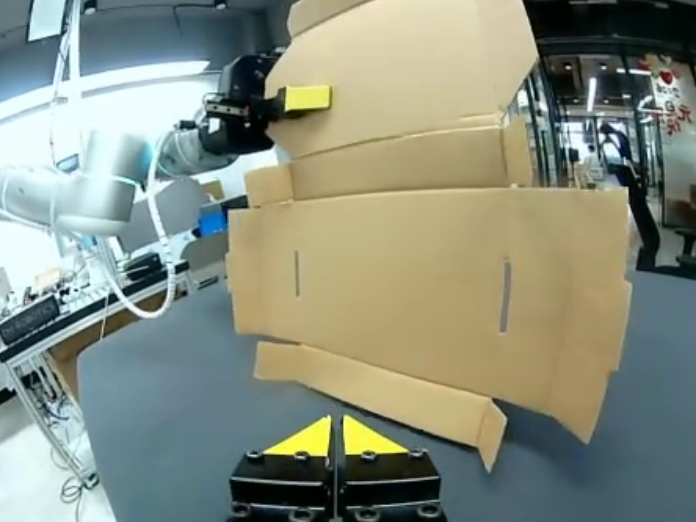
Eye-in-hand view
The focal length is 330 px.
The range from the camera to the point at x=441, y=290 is 0.214 m.
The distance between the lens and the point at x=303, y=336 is 0.313 m.
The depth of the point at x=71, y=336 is 0.987 m.
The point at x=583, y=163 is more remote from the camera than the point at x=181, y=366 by 4.447 m.
